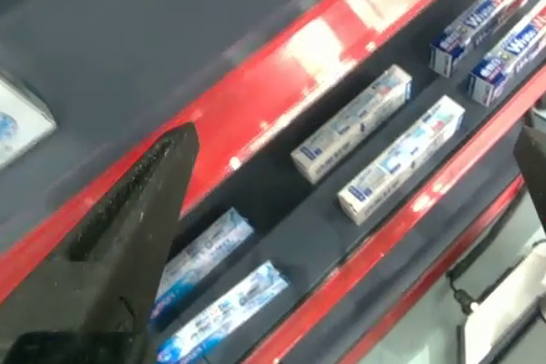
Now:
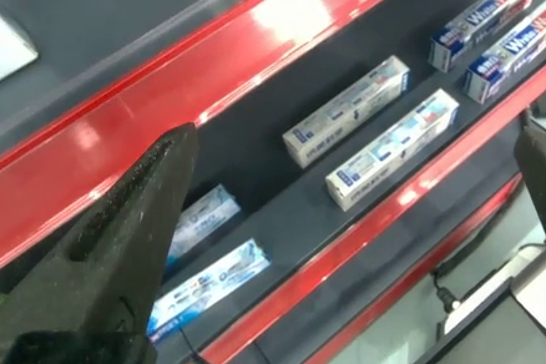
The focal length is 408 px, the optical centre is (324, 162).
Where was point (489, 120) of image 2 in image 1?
[495, 123]
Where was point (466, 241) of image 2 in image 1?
[479, 239]
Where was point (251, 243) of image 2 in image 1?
[268, 265]
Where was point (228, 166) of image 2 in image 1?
[239, 189]
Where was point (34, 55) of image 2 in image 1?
[52, 124]
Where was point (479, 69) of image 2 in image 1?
[482, 72]
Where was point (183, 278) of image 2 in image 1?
[203, 305]
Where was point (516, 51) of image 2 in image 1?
[518, 52]
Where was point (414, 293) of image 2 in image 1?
[430, 295]
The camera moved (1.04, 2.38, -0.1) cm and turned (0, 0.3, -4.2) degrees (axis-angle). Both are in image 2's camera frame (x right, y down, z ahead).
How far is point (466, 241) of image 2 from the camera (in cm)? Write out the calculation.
Match in image 1: (479, 239)
Lens distortion: small
With the camera's turn undone = (479, 239) rotated by (0, -0.3, 4.2) degrees = (471, 250)
Parallax in y = 250 - 241 = 9 px, too small to triangulate
Depth by eye ≈ 106.0 cm
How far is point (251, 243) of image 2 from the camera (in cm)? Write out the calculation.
Match in image 1: (268, 265)
Lens distortion: small
With the camera's turn undone = (268, 265) rotated by (0, -0.3, 4.2) degrees = (258, 261)
Parallax in y = 261 - 243 = 18 px
Pixels from centre = 261 - 162 = 99 px
Depth = (focal length × move down - pixels from centre × move ahead) / parallax = (408 × 2.38 - 99 × (-0.1)) / 18 = (971.04 - (-9.9)) / 18 = 980.94 / 18 = 54.5 cm
